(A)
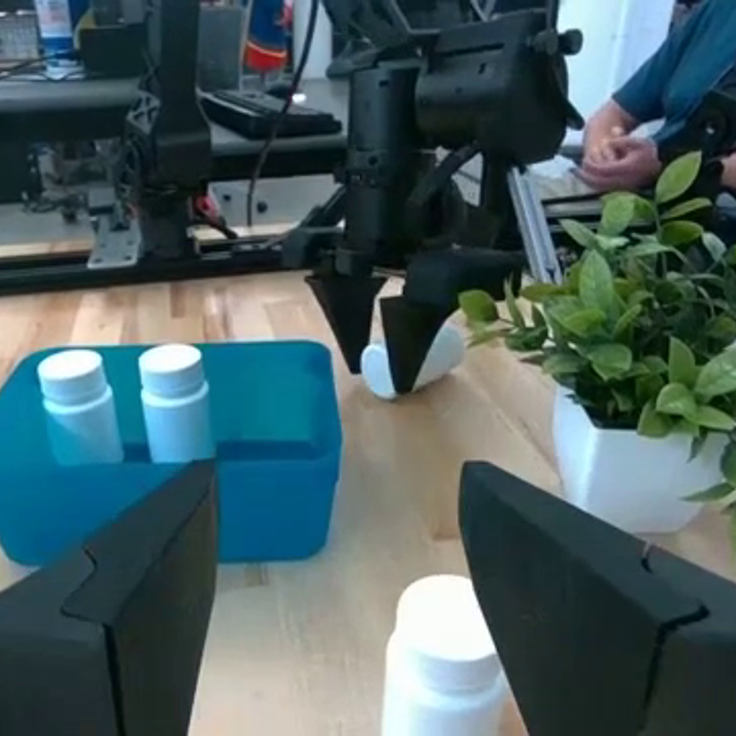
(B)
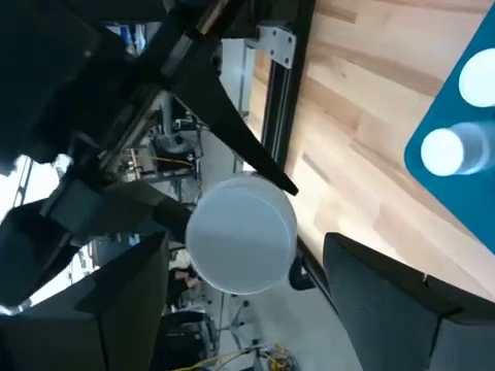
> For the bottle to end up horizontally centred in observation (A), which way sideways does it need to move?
Right
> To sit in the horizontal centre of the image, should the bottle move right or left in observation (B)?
Left
